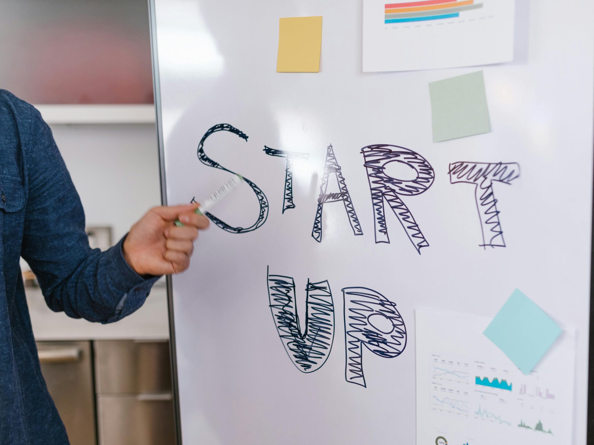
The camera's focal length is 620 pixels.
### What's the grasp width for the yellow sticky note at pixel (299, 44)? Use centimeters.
7.5 cm

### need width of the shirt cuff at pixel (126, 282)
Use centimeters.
10.0 cm

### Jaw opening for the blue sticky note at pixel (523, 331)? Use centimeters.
7.0 cm

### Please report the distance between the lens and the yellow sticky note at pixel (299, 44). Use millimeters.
828 mm

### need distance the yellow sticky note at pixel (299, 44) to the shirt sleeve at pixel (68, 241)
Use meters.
0.458 m

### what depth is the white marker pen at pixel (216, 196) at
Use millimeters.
834 mm

